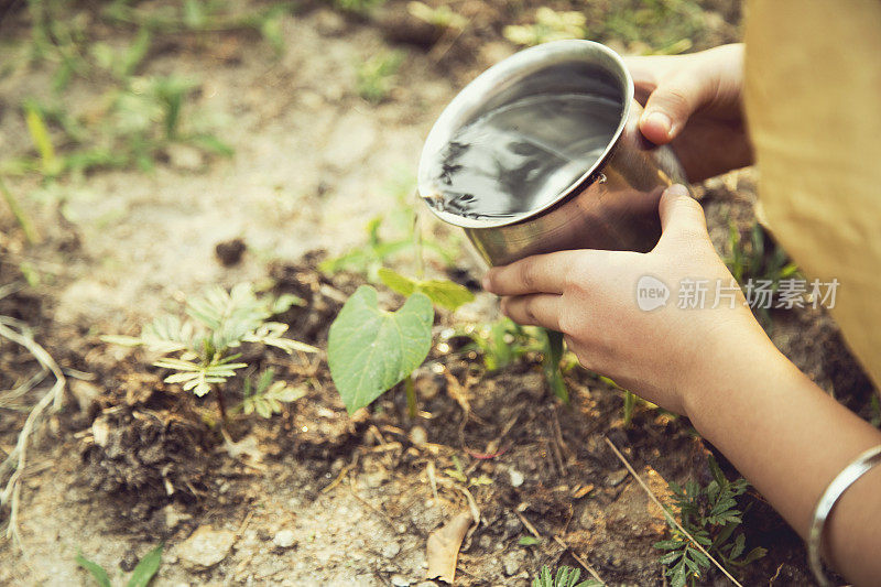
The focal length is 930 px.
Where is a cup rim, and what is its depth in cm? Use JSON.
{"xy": [487, 89], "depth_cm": 32.2}
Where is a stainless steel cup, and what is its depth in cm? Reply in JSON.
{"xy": [599, 187], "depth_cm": 28.0}
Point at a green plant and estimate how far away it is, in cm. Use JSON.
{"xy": [218, 340], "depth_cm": 33.9}
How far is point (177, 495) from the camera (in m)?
0.338
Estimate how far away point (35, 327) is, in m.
0.401
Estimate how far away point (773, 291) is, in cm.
36.1
